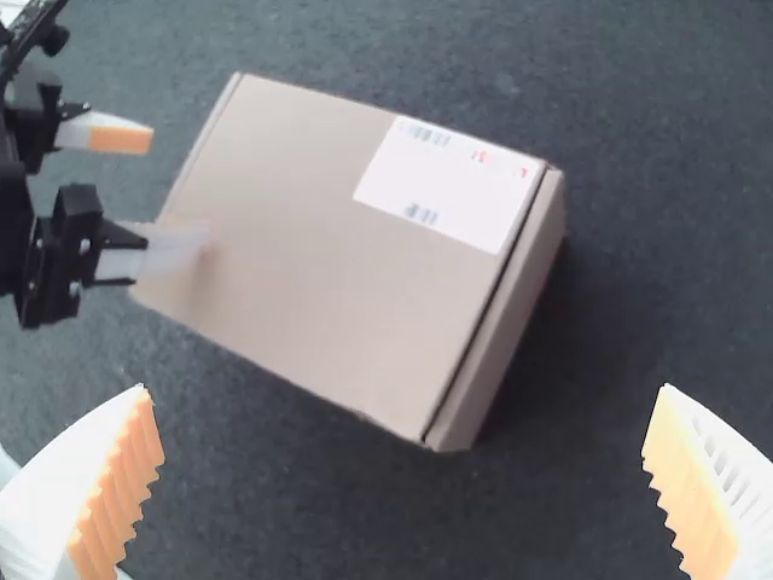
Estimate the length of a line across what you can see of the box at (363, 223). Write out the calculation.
Actual span ≈ 12.5 cm
Edges: (293, 382), (410, 118)
Apparent span = √((410 − 293)² + (382 − 118)²) = 289 px
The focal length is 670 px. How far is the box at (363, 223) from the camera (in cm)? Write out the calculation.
Distance from the camera = focal length × actual span / apparent span = 670 × 12.5 / 289 = 29.0 cm
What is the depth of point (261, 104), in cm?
30.8
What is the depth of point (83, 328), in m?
0.423
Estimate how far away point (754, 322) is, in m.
0.312
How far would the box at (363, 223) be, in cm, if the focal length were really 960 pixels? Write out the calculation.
Distance from the camera = focal length × actual span / apparent span = 960 × 12.5 / 289 = 41.5 cm
